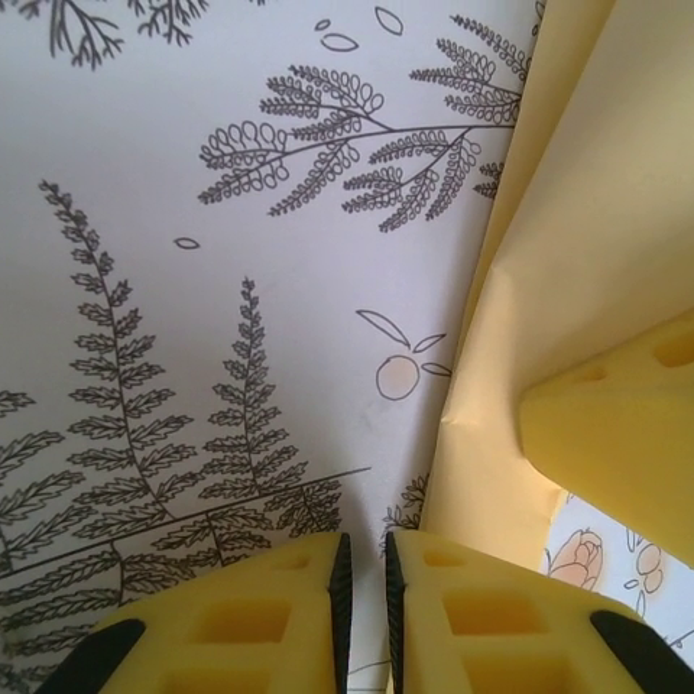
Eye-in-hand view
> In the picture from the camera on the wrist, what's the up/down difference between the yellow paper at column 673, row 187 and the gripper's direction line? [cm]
5.6 centimeters up
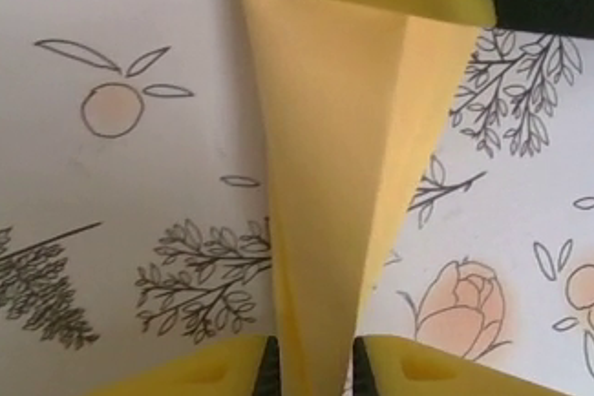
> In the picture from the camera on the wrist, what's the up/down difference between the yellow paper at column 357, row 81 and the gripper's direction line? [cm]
2.9 centimeters up
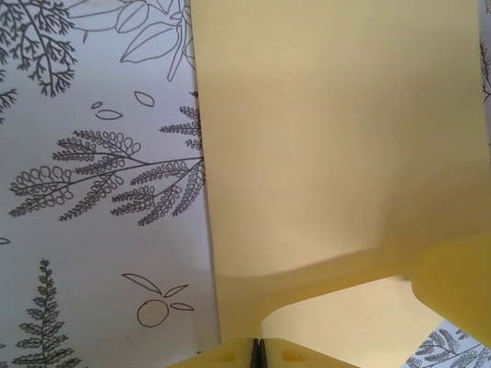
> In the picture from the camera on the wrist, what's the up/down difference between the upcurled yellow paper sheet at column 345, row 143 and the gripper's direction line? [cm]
4.2 centimeters up
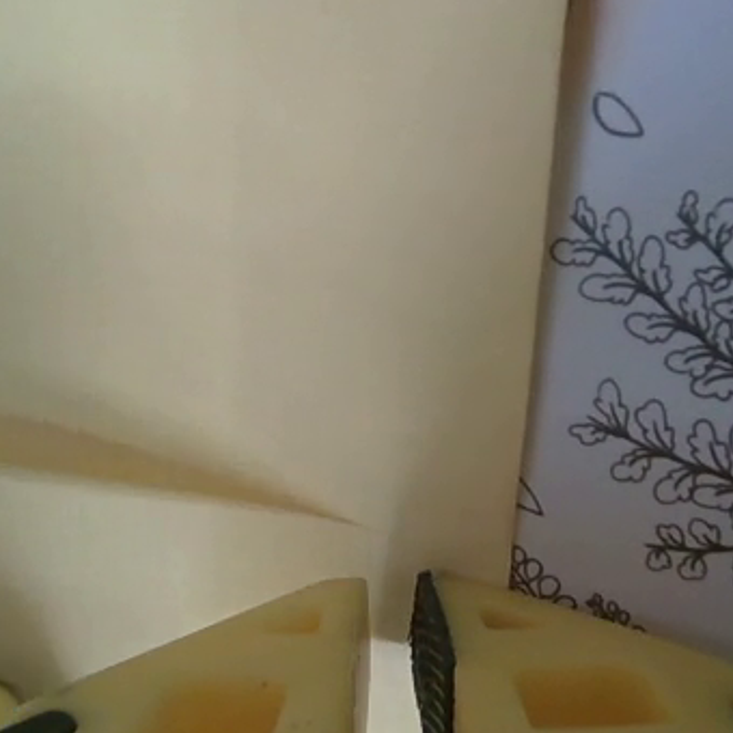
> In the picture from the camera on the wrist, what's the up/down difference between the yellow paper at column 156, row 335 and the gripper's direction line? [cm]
2.5 centimeters up
